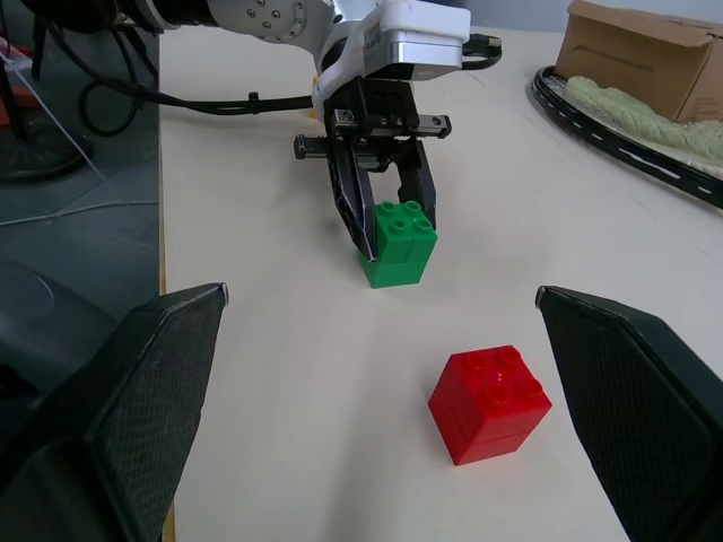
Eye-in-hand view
how wide the red cube is, in inches?
2 inches

